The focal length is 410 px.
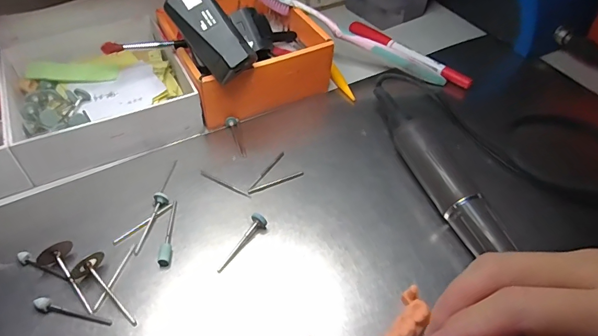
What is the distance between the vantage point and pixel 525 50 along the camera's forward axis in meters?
0.413

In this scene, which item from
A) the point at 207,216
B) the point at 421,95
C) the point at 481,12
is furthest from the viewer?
the point at 481,12

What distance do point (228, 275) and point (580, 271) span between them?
0.171 meters

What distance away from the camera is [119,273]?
23.7 cm

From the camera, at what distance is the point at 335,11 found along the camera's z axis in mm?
480

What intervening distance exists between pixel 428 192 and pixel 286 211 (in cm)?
9.7

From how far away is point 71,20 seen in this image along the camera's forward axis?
1.142ft

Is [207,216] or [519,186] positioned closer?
[207,216]

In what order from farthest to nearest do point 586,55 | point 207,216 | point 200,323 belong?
point 586,55
point 207,216
point 200,323

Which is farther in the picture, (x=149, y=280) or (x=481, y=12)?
(x=481, y=12)

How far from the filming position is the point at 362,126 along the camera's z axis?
33.8 cm

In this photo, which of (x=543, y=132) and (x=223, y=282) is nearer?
(x=223, y=282)

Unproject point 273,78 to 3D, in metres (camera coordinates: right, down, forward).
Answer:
(-0.021, -0.072, 0.322)

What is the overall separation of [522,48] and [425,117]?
0.149m

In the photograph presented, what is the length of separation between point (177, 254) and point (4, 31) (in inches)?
10.07

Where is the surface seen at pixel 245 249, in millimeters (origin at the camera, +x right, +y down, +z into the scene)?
(-34, 52, 257)

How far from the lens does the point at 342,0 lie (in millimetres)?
471

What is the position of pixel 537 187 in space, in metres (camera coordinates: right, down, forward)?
(0.170, 0.014, 0.303)

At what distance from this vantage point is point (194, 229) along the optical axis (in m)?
0.262

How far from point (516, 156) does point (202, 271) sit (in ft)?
0.792

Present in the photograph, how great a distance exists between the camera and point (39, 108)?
31.1 cm

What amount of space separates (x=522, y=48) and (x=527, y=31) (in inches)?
0.67

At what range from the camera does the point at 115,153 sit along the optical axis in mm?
295
